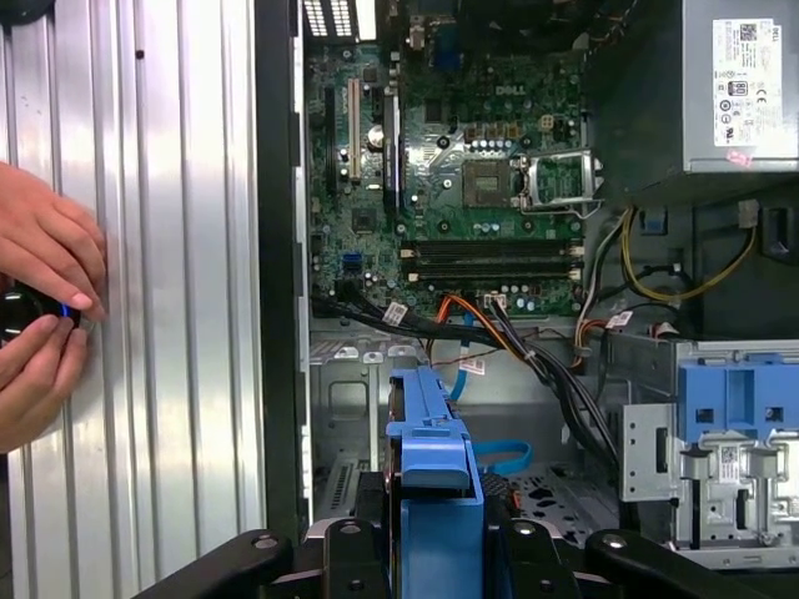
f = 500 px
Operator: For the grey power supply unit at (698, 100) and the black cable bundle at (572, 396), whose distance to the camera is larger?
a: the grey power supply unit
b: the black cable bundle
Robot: b
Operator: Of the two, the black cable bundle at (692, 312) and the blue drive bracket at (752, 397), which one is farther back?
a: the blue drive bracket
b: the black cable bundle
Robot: b
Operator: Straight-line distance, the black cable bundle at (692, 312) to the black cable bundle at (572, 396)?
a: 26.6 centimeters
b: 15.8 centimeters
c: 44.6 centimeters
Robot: b
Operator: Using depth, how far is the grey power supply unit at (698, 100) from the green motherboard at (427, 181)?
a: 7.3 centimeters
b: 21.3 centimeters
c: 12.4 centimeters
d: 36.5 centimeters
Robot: b
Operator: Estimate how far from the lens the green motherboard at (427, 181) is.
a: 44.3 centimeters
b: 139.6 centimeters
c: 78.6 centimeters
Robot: a
